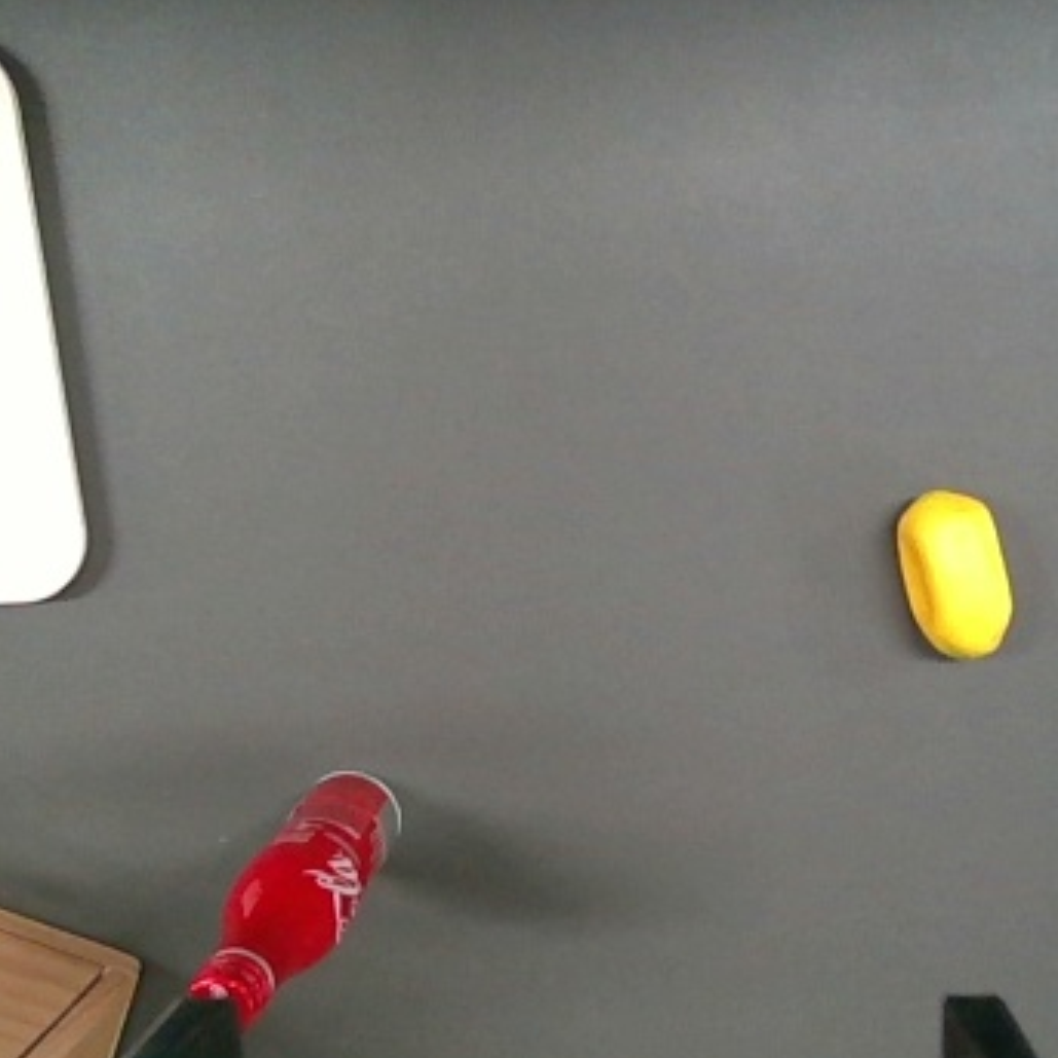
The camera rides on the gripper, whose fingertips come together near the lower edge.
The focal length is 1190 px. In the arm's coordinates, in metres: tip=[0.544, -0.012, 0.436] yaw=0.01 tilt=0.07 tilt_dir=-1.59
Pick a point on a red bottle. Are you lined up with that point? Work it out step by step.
Red bottle: pixel (291, 905)
Spot straight below the gripper: (639, 539)
Error right in the picture ≈ -0.146 m
Error up in the picture ≈ -0.132 m
Picture right, in the arm's axes = (cos(yaw), sin(yaw)) = (cos(0.01), sin(0.01)) = (1.000, 0.010)
Picture up, in the arm's axes = (-sin(yaw), cos(yaw)) = (-0.010, 1.000)
Move = error right * picture right + error up * picture up = -0.146 * (1.000, 0.010) + (-0.132) * (-0.010, 1.000) = (-0.145, -0.133) m
Target = tip + move = (0.544, -0.012) + (-0.145, -0.133) = (0.399, -0.145) m
Length of the move = sqrt((-0.145)^2 + (-0.133)^2) = 0.197 m
Lined up (within 0.02 m)? 0.197 >= 0.02, so no
